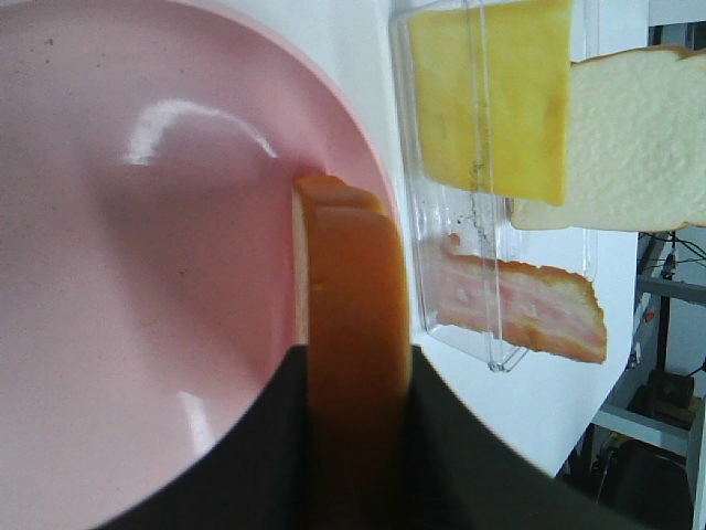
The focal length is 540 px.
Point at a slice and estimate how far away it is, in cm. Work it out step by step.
Pixel: (638, 102)
Opposite edges: (608, 56), (608, 229)
Apparent size = 229 - 56 = 173 px
Actual size ≈ 9.8 cm
Distance = focal length * actual size / apparent size = 540 * 9.8 / 173 = 30.6 cm
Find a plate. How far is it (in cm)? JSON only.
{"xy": [162, 122], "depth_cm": 17.4}
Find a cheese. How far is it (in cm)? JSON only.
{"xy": [527, 39], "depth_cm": 21.3}
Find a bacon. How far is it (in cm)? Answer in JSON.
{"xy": [553, 314], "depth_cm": 24.4}
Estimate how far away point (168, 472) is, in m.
0.195
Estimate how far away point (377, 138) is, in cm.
26.4
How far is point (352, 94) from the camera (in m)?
0.247
